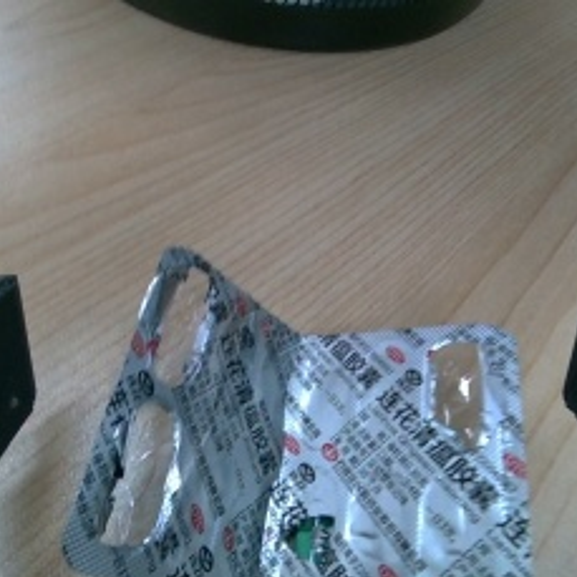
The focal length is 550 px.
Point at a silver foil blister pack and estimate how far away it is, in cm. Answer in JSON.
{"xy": [303, 477], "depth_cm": 10.4}
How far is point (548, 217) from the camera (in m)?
0.160
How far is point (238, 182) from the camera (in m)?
0.152
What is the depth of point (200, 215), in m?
0.144
